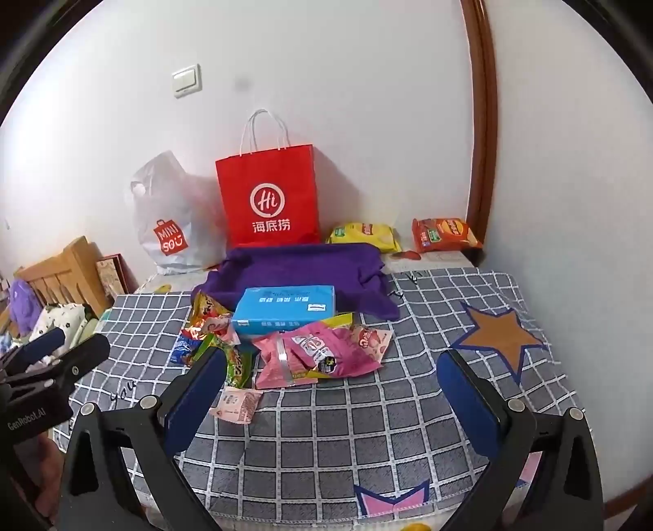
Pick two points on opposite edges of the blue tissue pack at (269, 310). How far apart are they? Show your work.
Real size ~ 15.6 cm
Edges: (234, 313), (335, 305)
Size in the image = sqrt((335 - 234)**2 + (313 - 305)**2) = 101 px
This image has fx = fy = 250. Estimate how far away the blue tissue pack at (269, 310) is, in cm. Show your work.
Depth = focal length * real size / size in the image = 250 * 15.6 / 101 = 38.6 cm
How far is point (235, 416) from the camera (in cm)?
24.4
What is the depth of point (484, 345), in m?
0.335
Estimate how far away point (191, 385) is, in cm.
7.2
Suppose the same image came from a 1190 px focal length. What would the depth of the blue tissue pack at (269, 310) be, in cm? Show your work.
Depth = focal length * real size / size in the image = 1190 * 15.6 / 101 = 183.8 cm
